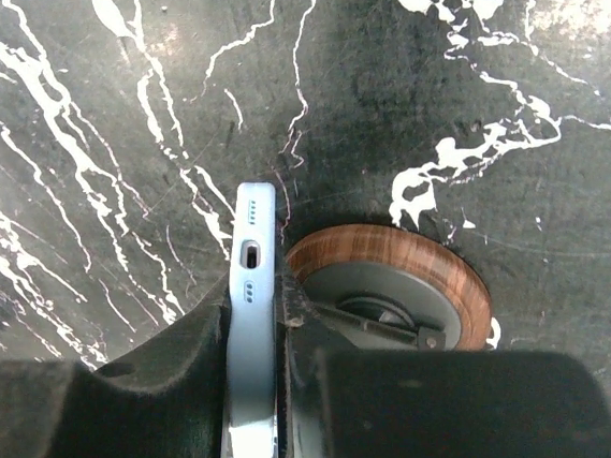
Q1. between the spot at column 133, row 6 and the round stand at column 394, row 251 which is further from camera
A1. round stand at column 394, row 251

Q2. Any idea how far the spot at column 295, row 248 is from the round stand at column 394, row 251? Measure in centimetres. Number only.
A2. 4.3

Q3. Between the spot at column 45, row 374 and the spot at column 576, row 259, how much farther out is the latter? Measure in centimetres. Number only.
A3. 13.4

